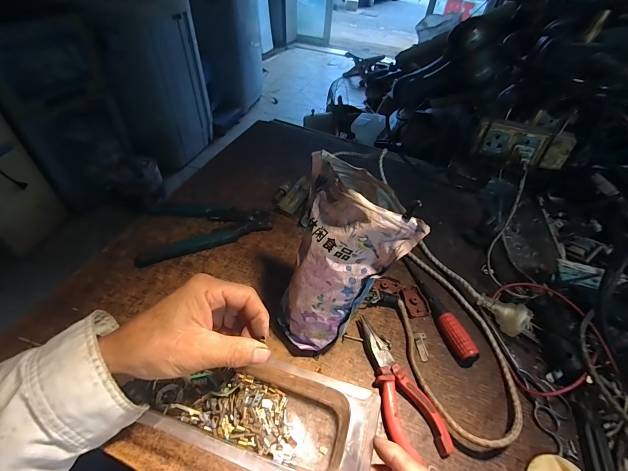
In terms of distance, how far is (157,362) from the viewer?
0.235 m

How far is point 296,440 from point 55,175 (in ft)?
5.218

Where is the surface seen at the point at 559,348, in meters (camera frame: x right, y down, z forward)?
(0.280, 0.129, 0.352)

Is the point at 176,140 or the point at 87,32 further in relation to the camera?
the point at 176,140

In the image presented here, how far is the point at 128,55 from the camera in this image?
4.626 ft

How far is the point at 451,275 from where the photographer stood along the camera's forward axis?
43.3cm

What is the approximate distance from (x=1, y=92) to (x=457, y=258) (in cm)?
153.3

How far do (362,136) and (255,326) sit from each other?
1.933 metres

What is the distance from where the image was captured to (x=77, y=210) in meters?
1.500

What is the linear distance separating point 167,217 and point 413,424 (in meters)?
0.407

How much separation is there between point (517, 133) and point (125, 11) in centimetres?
162.0

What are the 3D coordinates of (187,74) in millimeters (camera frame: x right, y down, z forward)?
(-696, -883, 1691)

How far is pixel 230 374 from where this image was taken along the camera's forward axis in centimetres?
31.3

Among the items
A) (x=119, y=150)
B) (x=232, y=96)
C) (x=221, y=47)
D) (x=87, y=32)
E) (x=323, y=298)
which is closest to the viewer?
(x=323, y=298)

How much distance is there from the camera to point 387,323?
38.1cm

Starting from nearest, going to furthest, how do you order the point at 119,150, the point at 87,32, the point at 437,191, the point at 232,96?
the point at 437,191 → the point at 87,32 → the point at 119,150 → the point at 232,96

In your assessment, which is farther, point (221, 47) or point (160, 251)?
point (221, 47)

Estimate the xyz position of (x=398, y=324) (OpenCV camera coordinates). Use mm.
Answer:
(104, 110, 380)

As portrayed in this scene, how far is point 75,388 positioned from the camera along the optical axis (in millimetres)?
220

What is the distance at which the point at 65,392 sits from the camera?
0.218 meters

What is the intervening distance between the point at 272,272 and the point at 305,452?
20.5 centimetres

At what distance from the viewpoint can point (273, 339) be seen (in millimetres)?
351

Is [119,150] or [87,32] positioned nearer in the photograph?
[87,32]
